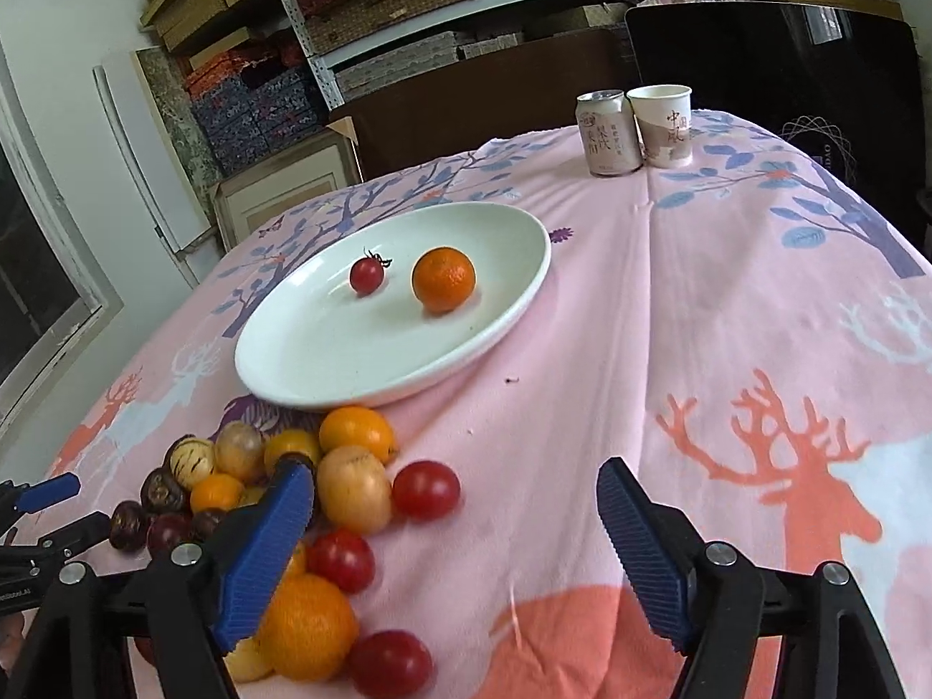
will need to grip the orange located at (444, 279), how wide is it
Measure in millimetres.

about 44 mm

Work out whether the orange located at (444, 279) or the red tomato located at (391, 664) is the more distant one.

the orange

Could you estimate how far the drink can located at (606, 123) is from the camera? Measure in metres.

about 0.401 m

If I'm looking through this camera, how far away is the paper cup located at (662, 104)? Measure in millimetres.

about 360 mm

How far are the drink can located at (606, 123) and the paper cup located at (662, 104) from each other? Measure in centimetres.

about 6.6 cm

